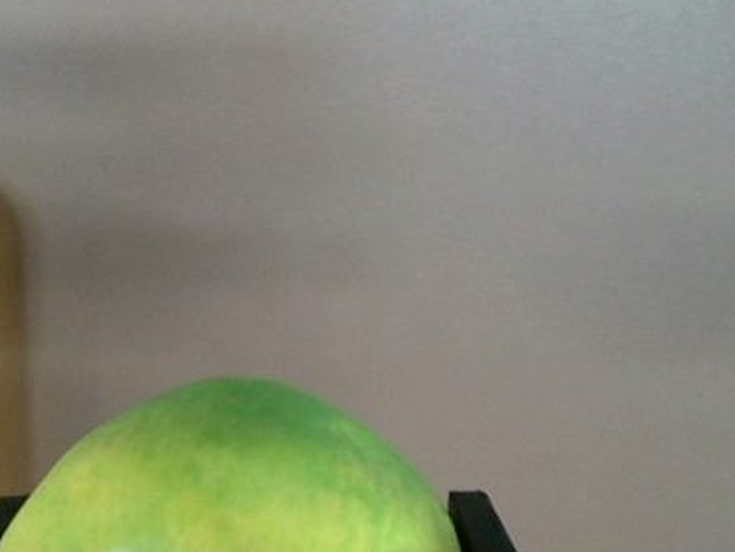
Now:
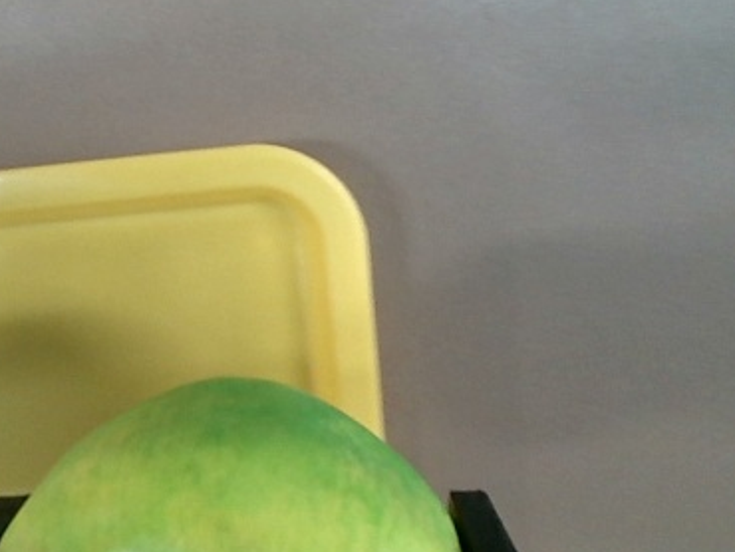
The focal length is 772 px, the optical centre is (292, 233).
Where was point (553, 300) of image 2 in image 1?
[122, 308]
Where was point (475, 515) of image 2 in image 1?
on the gripper
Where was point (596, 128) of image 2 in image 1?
[158, 196]
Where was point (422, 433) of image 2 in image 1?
[28, 383]
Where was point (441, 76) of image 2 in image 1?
[52, 142]
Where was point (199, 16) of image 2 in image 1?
out of view
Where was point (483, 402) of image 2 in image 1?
[71, 369]
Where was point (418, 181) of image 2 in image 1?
[32, 211]
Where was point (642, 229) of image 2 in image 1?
[186, 270]
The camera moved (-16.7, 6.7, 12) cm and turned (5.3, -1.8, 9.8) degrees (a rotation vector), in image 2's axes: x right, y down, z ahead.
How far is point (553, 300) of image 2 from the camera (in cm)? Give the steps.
Same point in image 1: (122, 308)
Lens distortion: small
With the camera's turn undone = (122, 308) rotated by (-5.3, 1.8, -9.8) degrees = (166, 406)
Disparity in x = 166 - 553 = -387 px
Pixels from centre = 166 - 292 = -126 px
Depth = (focal length * move right - pixels from centre * move ahead) / disparity = (772 * (-16.7) - (-126) * 12) / (-387) = (-12892.4 - (-1512)) / (-387) = -11380.4 / (-387) = 29.4 cm
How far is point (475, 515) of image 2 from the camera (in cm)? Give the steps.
Same point in image 1: it moves with the camera, so can't triangulate
Depth by eye ~ 13.7 cm
